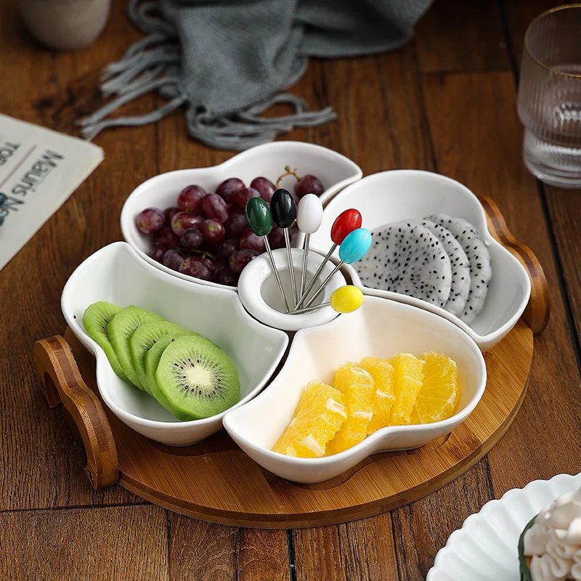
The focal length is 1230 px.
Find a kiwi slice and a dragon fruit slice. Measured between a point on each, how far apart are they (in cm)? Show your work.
Kiwi slice: at (197, 378), depth ≈ 73.0 cm
Dragon fruit slice: at (473, 260), depth ≈ 79.0 cm
Offset across the image ≈ 18.7 cm
Depth offset = 79.0 - 73.0 = 6.0 cm
Distance = sqrt(offset across the image^2 + depth offset^2) = sqrt(18.7^2 + 6.0^2) = 19.6 cm
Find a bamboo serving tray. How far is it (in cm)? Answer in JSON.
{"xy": [259, 489], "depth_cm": 71.9}
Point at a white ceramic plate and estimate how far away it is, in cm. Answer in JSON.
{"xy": [343, 348], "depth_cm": 75.0}
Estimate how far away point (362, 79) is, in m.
1.03
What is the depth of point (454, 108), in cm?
99.8
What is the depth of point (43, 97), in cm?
101.5
